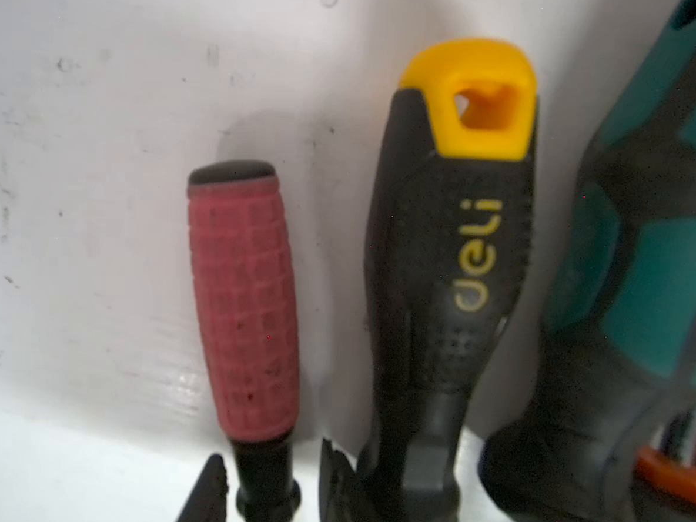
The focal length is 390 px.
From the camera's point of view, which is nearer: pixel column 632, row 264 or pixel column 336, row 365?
Pixel column 632, row 264
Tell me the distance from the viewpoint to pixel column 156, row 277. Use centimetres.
9.2 cm
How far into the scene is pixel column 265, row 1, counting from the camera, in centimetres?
8.2 cm
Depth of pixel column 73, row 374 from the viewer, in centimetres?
9.5 cm
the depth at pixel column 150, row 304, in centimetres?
9.3 cm
